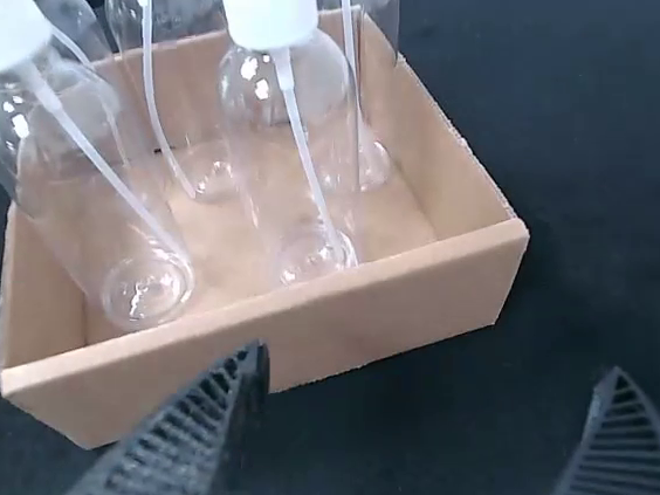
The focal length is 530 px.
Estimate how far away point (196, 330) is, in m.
0.145
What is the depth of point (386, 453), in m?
0.170
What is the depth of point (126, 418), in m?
0.170
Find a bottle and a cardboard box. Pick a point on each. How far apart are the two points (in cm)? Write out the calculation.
Bottle: pixel (86, 184), depth ≈ 16.1 cm
Cardboard box: pixel (475, 242), depth ≈ 15.2 cm
Gap in the image plane ≈ 11.6 cm
Depth gap = 16.1 - 15.2 = 0.9 cm
Total distance = sqrt(gap in the image plane^2 + depth gap^2) = sqrt(11.6^2 + 0.9^2) = 11.6 cm
